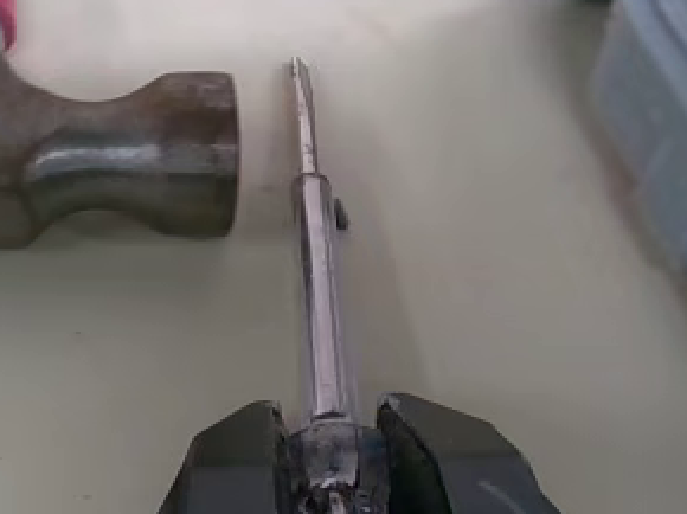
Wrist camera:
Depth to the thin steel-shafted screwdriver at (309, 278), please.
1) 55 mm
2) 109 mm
2) 109 mm
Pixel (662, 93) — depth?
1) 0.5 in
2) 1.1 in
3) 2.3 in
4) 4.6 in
4) 4.6 in
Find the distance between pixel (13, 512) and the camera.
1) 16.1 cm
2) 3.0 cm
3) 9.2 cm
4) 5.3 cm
3) 9.2 cm
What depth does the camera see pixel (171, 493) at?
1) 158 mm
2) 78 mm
2) 78 mm
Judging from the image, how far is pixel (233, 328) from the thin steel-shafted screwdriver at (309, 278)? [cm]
1.1 cm
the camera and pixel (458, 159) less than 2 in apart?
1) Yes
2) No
2) No
